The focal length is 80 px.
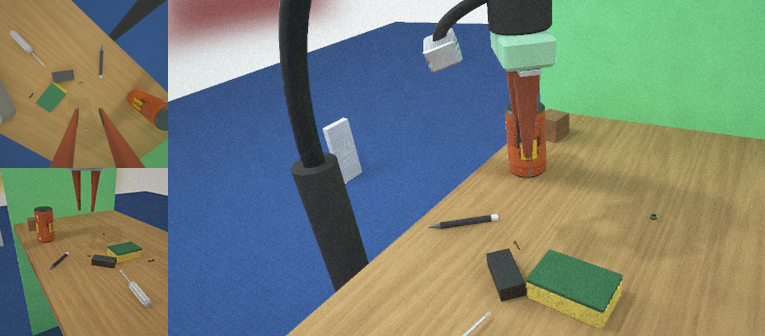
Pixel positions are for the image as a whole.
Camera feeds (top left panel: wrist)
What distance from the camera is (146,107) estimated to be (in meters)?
0.196

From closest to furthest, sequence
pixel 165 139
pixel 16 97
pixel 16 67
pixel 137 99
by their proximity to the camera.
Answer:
pixel 137 99 → pixel 16 67 → pixel 16 97 → pixel 165 139

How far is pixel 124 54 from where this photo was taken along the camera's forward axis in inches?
9.84

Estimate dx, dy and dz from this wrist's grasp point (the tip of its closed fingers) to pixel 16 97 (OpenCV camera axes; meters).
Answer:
(-0.265, 0.005, 0.146)

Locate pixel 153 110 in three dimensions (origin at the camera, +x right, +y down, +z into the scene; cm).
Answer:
(16.2, 6.3, 17.8)

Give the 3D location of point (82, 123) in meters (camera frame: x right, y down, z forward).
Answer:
(-0.008, 0.166, 0.315)

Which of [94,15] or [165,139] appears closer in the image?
[165,139]

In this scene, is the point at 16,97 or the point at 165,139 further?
the point at 165,139

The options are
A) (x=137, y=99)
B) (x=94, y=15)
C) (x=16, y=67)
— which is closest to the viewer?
(x=137, y=99)

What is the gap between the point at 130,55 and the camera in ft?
3.229

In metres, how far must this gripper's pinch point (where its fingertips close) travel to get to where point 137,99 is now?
0.179

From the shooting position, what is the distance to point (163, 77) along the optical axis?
105.1 cm

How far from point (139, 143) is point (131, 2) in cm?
131.3

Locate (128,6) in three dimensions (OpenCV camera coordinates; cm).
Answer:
(50.5, -87.3, 85.9)

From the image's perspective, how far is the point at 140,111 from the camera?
21.9cm

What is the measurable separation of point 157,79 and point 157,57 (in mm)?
288

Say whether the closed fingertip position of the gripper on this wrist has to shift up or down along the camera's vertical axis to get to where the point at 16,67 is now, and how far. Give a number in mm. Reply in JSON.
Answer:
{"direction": "up", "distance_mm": 106}

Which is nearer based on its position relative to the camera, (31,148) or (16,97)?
(16,97)

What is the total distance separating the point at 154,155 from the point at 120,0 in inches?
52.82

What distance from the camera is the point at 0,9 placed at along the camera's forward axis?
0.221 m

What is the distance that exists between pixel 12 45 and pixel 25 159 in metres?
2.129

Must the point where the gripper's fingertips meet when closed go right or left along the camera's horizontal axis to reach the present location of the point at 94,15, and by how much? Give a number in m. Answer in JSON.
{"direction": "right", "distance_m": 0.111}

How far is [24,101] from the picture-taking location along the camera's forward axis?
0.291 metres

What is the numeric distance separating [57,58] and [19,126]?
1.074 ft

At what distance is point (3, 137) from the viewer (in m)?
1.309

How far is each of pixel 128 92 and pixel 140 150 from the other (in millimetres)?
296

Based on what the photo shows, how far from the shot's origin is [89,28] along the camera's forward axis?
233mm
